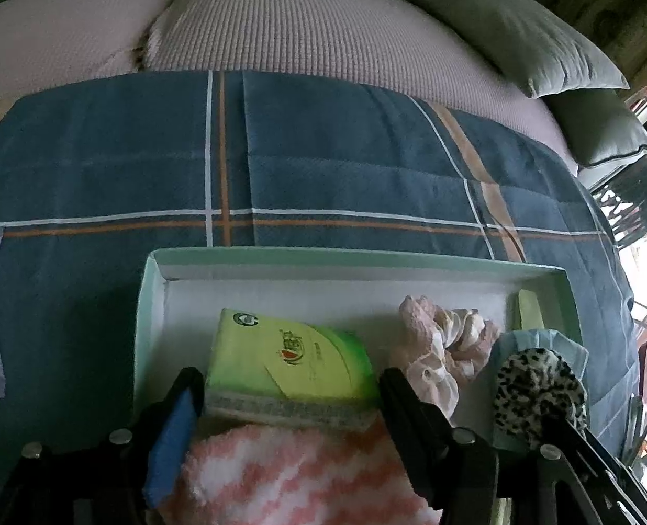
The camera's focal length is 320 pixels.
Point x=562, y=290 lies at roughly 21.2 centimeters from the camera.
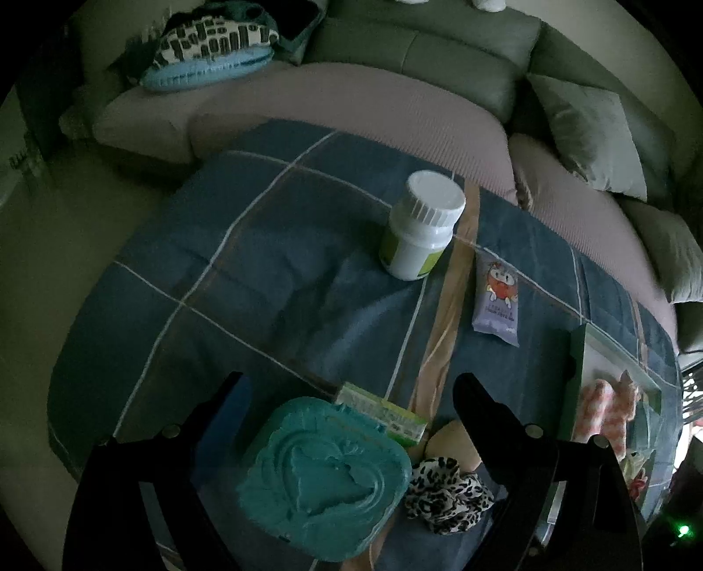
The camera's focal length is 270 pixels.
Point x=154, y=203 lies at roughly 74.6 centimeters from the camera.
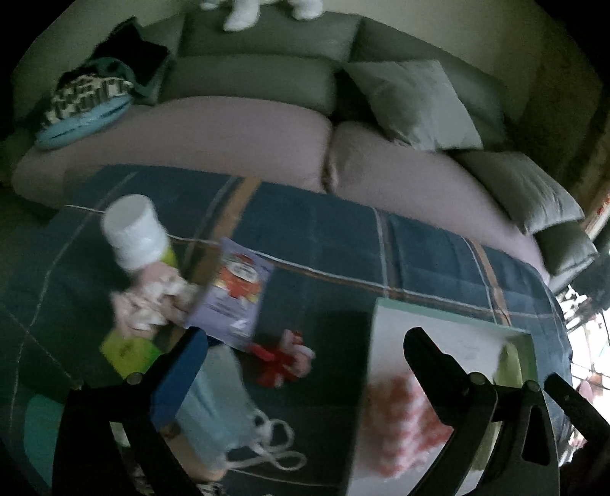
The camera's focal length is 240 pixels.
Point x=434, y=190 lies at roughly 41.3 centimeters from the camera.
